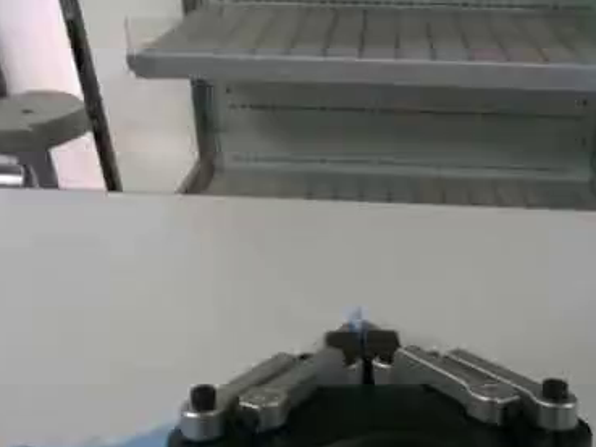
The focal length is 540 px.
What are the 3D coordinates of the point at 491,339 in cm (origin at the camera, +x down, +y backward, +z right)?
(5.0, -22.1, 8.3)

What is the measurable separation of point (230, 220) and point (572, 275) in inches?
7.41

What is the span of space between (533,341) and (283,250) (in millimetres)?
132

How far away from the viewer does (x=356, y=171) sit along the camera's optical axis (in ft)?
4.067

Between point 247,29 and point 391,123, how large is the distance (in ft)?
1.248

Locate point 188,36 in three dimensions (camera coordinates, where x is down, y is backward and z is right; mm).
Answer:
(-324, -948, -188)

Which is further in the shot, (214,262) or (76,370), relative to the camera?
(214,262)

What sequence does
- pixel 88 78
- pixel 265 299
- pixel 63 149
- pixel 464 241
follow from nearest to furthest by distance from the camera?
pixel 265 299 → pixel 464 241 → pixel 88 78 → pixel 63 149

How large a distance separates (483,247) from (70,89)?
5.031ft

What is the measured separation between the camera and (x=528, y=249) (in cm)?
27.5

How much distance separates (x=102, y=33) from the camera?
796 mm

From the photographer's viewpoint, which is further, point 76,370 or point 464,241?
point 464,241

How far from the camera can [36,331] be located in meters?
0.243

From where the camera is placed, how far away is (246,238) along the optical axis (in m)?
0.298

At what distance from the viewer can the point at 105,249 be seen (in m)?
0.295

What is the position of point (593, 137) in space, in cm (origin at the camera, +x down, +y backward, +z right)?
(-18.7, -110.7, 64.4)

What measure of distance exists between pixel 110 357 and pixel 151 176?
800 millimetres

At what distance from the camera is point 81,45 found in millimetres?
753

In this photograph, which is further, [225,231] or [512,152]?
[512,152]

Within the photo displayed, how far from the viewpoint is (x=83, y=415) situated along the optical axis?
0.665 ft

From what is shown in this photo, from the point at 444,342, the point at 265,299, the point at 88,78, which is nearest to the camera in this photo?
the point at 444,342

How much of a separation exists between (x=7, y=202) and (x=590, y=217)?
353 millimetres

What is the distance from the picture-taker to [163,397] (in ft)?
0.681
